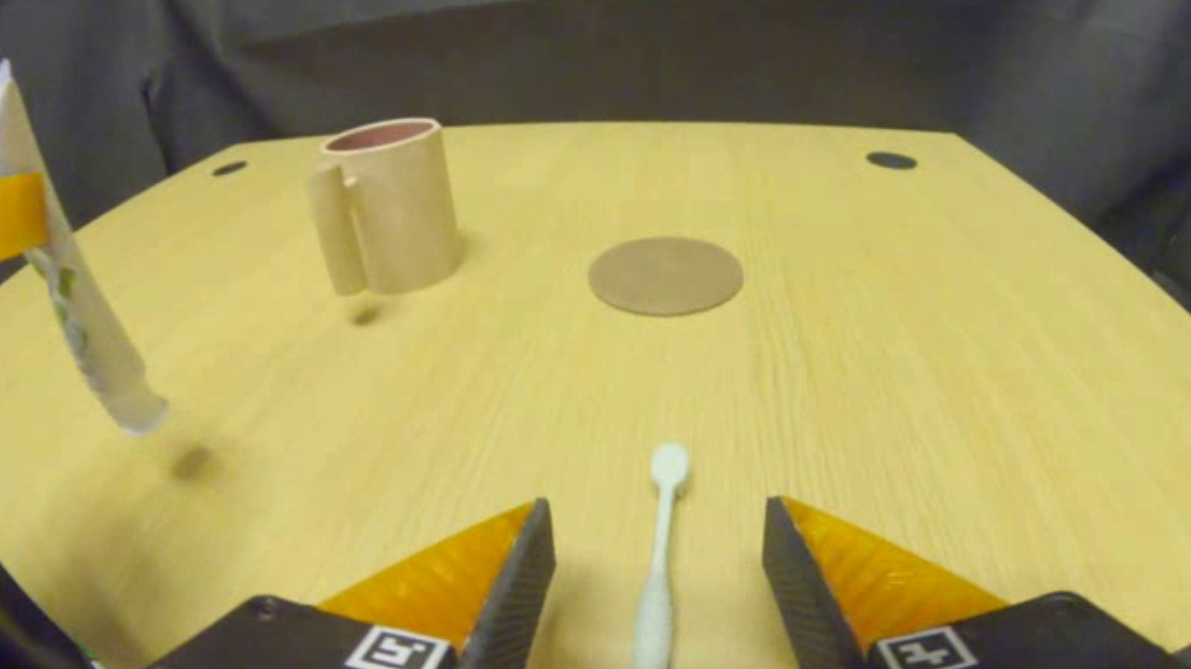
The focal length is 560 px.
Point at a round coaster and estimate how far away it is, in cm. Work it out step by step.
Location: (657, 275)
Edges: (589, 276), (743, 276)
Size in the image = 743 - 589 = 154 px
Actual size ≈ 9.3 cm
Distance = focal length × actual size / size in the image = 560 × 9.3 / 154 = 33.8 cm
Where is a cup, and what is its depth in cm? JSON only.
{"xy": [378, 187], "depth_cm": 28.6}
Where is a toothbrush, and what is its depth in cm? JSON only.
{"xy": [650, 664], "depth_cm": 11.4}
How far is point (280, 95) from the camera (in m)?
0.716
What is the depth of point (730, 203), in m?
0.448
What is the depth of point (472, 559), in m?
0.108
